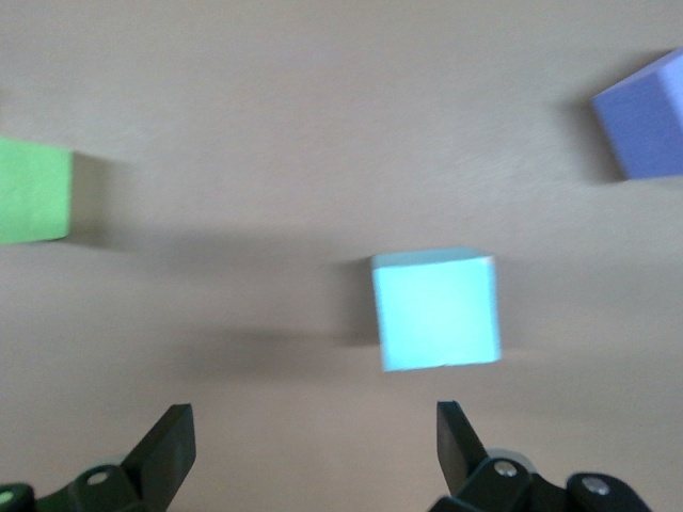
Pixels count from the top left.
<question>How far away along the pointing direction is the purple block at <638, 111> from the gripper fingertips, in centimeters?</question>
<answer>approx. 7.4 cm</answer>
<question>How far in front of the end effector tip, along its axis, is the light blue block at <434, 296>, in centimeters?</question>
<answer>approx. 5.5 cm</answer>
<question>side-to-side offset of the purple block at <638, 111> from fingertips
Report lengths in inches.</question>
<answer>right by 6.8 in</answer>
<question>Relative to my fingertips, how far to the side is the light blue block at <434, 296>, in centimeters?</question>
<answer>right by 5.9 cm</answer>
